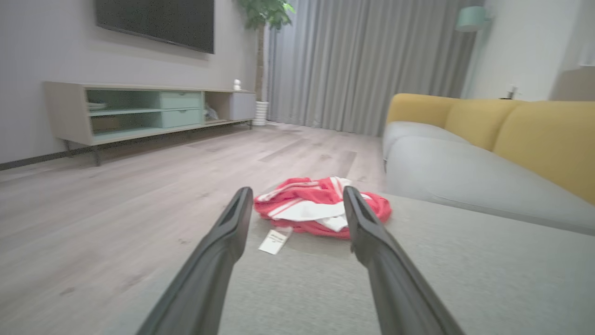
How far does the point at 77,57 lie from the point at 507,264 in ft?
7.338

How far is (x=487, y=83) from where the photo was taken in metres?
2.317

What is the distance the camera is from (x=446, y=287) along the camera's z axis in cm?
24.3

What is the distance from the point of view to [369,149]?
2667 mm

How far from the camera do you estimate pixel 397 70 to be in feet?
10.697

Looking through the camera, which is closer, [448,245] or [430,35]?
[448,245]

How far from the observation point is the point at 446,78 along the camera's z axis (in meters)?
3.099

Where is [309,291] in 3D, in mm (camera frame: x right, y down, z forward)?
(13, 119, 235)

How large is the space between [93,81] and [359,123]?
3.240 m

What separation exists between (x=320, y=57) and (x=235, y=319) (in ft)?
12.901

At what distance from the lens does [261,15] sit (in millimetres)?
2924

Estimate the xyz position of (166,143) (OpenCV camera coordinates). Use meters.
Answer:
(-1.207, -0.314, 2.071)

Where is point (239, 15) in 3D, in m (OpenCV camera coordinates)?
(-0.735, -2.073, 2.828)

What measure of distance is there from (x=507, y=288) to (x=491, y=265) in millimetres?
39

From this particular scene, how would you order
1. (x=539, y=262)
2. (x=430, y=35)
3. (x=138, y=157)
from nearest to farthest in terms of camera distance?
(x=539, y=262) < (x=138, y=157) < (x=430, y=35)

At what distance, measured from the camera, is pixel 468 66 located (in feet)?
9.754

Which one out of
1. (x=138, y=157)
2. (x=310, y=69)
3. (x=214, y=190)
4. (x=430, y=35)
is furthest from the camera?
(x=310, y=69)

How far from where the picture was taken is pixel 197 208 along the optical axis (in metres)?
1.063

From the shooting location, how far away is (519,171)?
2.840 ft

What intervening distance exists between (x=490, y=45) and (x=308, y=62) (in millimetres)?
2349

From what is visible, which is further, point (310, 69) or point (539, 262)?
point (310, 69)

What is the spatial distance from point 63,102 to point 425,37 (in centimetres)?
390.7

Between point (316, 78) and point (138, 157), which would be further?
point (316, 78)
